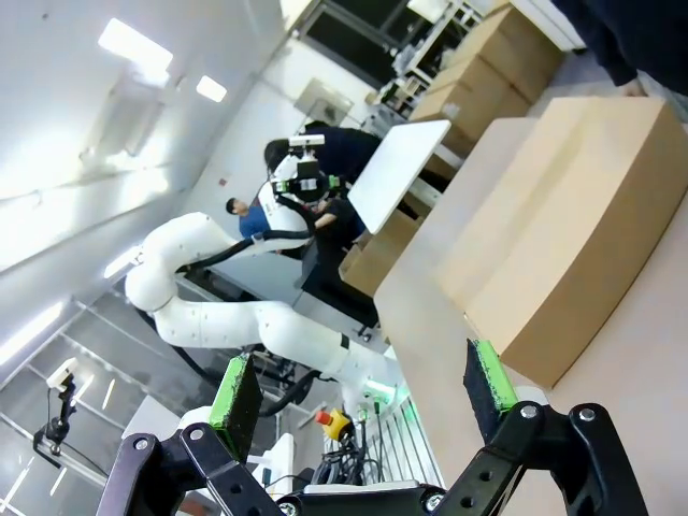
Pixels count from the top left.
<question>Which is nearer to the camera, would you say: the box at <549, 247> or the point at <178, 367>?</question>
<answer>The box at <549, 247>.</answer>
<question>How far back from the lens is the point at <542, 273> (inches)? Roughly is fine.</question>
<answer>15 inches.</answer>
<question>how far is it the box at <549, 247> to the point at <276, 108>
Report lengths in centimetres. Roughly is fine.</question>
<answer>509 centimetres.</answer>
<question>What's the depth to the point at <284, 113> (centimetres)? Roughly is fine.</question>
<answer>492 centimetres.</answer>
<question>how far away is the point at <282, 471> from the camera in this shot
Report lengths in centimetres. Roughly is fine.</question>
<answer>102 centimetres.</answer>
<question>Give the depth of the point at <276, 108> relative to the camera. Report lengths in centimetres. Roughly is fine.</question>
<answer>490 centimetres.</answer>
